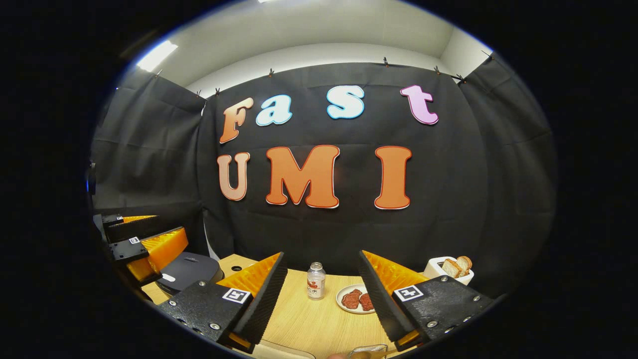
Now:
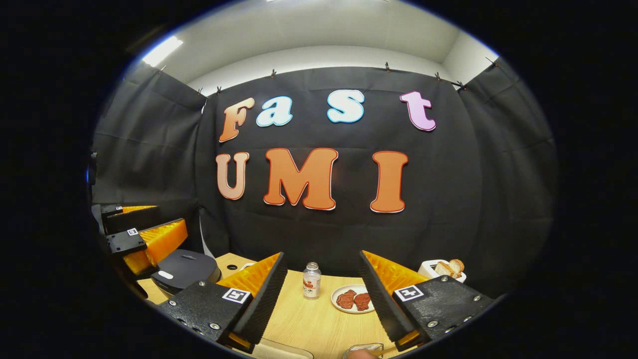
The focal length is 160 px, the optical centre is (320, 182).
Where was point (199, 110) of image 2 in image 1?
[199, 112]
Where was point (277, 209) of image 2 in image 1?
[280, 208]
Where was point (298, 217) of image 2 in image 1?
[302, 216]
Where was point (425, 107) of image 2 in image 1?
[427, 101]
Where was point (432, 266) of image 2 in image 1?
[440, 263]
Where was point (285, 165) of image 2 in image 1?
[287, 164]
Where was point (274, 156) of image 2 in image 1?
[275, 155]
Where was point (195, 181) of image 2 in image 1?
[197, 183]
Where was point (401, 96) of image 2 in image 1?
[402, 91]
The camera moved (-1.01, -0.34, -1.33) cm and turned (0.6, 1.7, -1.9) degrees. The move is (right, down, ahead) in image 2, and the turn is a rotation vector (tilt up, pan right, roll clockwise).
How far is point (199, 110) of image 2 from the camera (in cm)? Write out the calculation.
In image 1: (199, 112)
Lens distortion: too large to triangulate
Estimated depth ≈ 83.3 cm
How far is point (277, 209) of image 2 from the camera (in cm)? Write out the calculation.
In image 1: (280, 208)
Lens distortion: small
Corrected for the turn = (280, 208) rotated by (-0.6, -1.7, 1.9) degrees = (274, 209)
Parallax in x = 274 - 277 = -3 px, too small to triangulate
Estimated depth ≈ 75.0 cm
